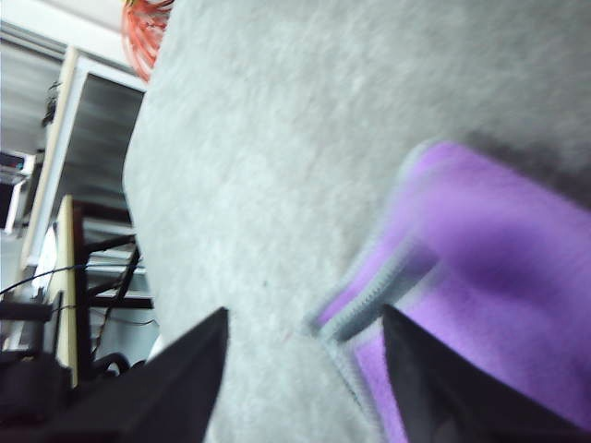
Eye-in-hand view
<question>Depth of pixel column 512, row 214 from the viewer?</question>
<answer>Around 12 centimetres.</answer>
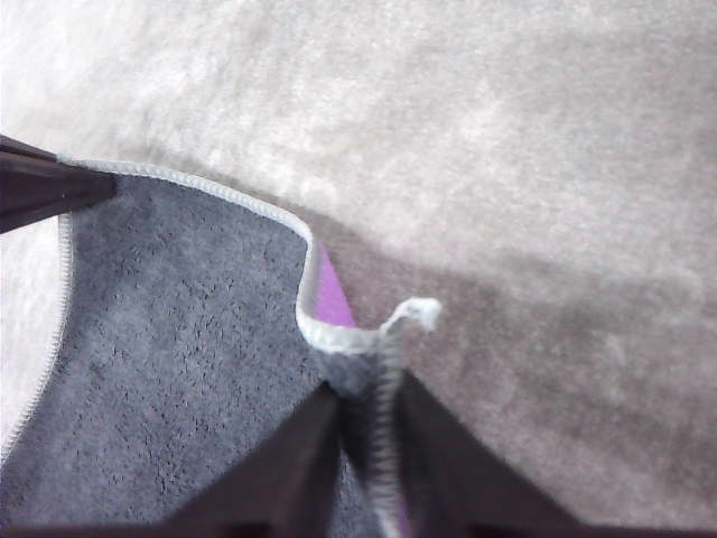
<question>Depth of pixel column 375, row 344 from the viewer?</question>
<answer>Around 10 centimetres.</answer>
